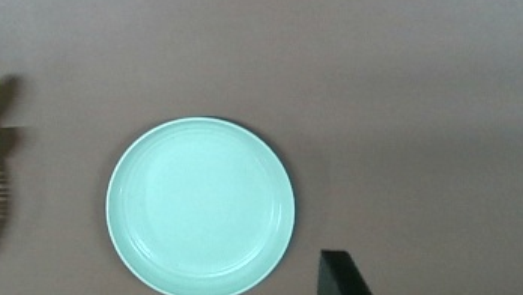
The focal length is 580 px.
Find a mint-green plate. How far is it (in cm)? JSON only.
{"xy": [199, 191], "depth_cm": 63.0}
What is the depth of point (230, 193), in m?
0.628
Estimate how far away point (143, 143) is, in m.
0.620
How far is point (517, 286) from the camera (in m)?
0.623
